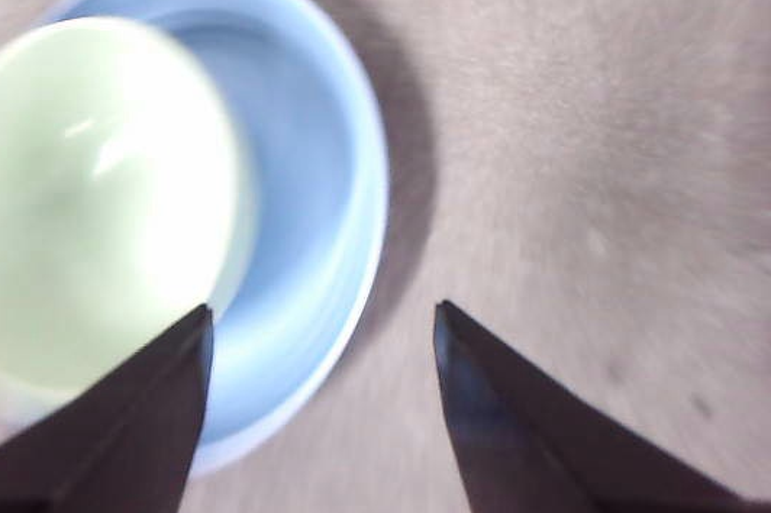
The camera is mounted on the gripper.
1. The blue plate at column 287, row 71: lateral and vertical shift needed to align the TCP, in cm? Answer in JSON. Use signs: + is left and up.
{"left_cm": 1.4, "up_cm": 1.4}
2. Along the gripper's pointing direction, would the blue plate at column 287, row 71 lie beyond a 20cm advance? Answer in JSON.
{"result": false}
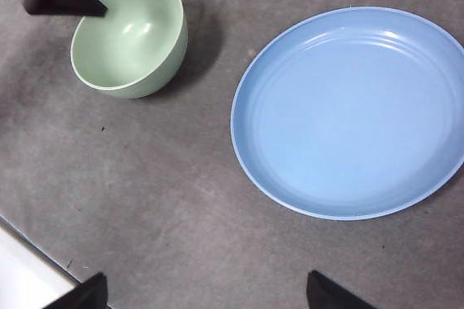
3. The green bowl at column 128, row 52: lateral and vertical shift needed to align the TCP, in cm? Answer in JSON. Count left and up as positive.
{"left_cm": 9.6, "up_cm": 7.0}
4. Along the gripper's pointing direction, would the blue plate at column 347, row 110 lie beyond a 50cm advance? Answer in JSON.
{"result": false}
